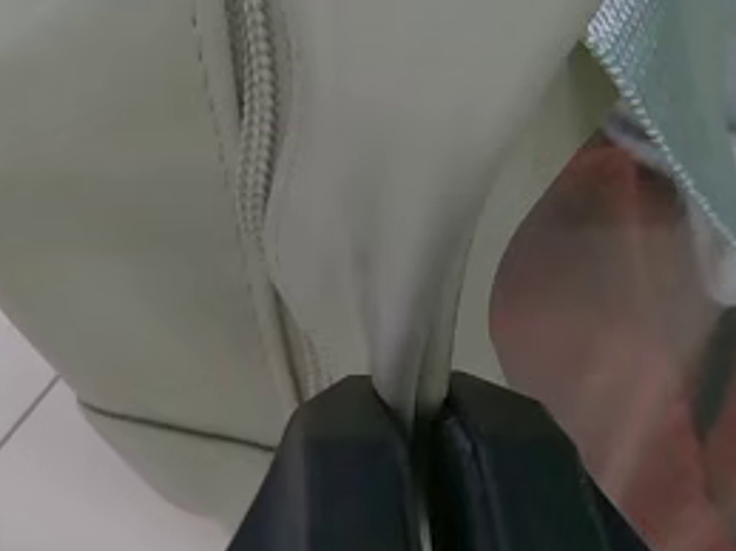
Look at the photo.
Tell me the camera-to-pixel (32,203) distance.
~13 centimetres
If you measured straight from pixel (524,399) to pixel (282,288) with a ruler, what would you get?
~4 centimetres
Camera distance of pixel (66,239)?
~14 centimetres
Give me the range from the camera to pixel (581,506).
~7 centimetres
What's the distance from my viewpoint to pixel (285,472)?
~8 centimetres
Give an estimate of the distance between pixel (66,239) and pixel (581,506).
~8 centimetres
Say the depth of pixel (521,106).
~8 centimetres
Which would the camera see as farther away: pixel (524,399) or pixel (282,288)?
Pixel (282,288)
